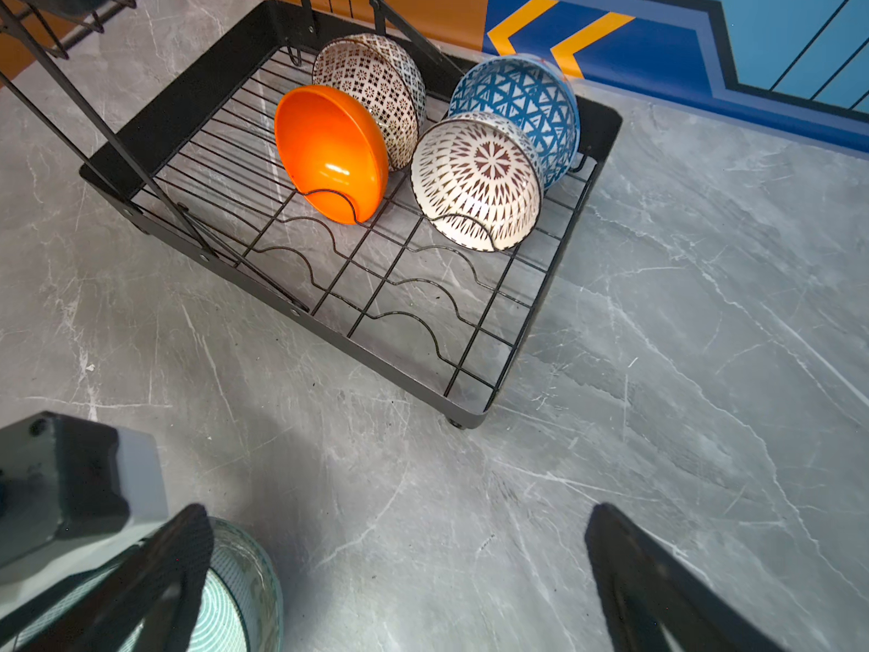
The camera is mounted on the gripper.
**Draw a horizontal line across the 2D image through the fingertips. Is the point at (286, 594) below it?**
Yes

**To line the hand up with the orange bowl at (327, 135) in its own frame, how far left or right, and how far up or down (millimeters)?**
66 to the left, then 70 up

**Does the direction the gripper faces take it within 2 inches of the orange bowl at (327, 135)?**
No

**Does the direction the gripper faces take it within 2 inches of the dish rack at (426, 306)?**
No

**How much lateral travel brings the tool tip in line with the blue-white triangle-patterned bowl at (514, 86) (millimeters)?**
104 to the right

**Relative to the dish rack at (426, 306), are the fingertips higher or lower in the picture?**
Lower

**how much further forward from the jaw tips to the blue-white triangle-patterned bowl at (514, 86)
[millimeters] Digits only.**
324

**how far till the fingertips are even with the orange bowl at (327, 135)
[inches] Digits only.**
12.1

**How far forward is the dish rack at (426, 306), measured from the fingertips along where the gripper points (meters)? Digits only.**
0.240

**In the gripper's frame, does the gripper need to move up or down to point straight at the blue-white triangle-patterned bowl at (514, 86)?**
up

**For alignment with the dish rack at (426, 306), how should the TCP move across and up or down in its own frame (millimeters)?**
23 to the right, then 60 down

